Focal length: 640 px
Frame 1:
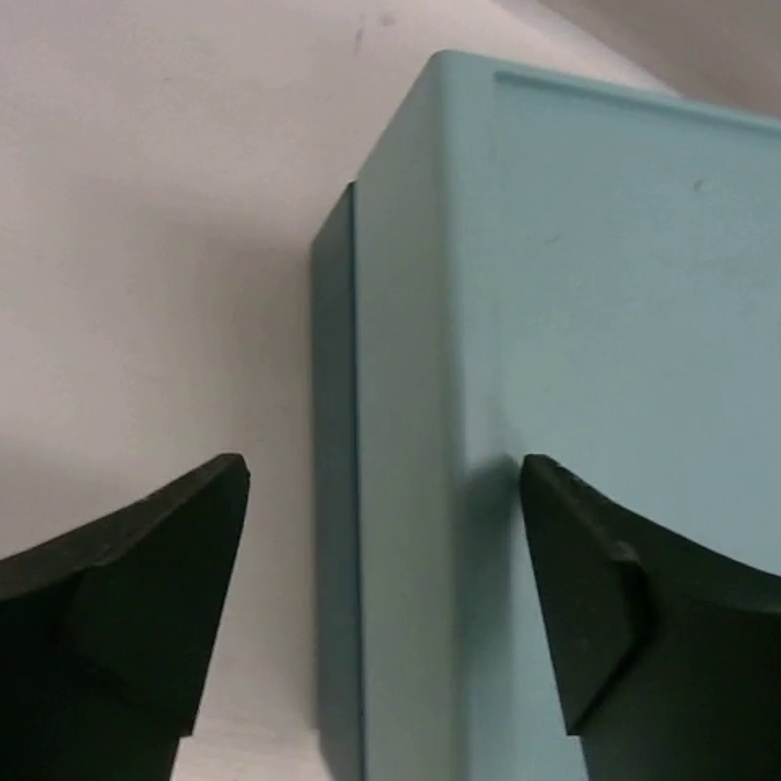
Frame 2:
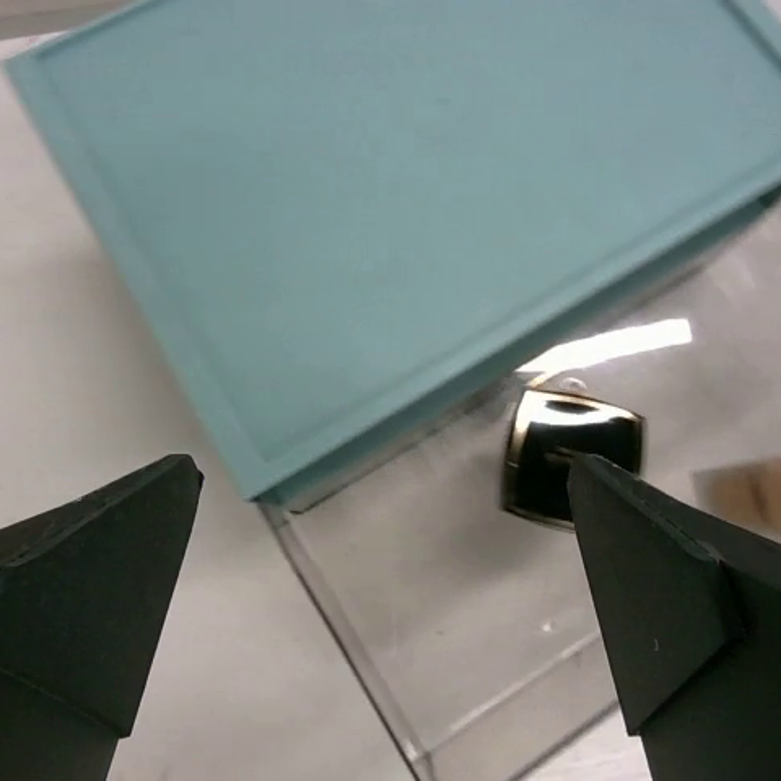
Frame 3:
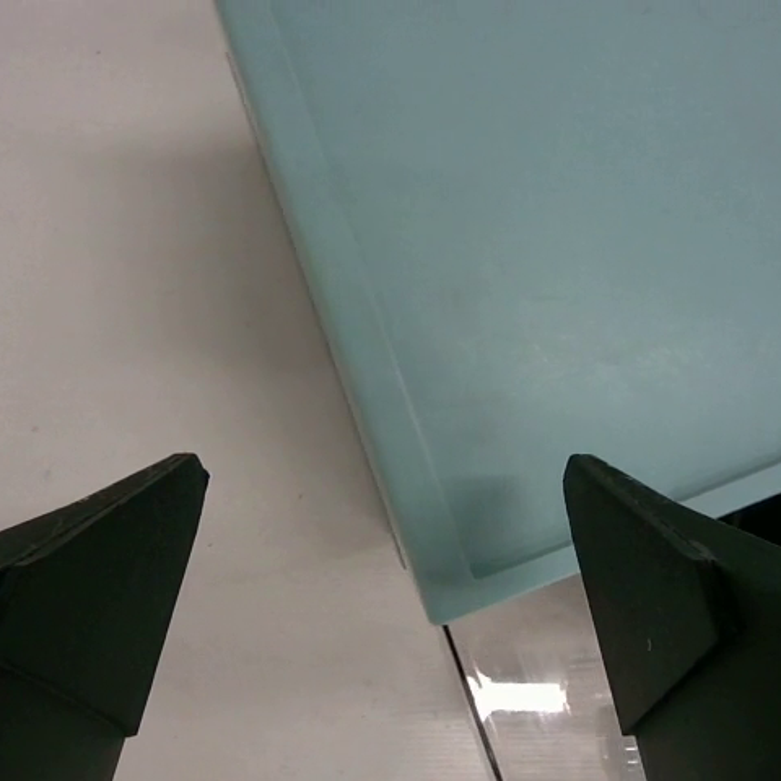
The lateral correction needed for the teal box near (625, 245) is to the right.
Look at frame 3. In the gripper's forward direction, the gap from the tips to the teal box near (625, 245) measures 0.074 m.
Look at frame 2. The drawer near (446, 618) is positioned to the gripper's right.
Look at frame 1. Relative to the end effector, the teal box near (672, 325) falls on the right.
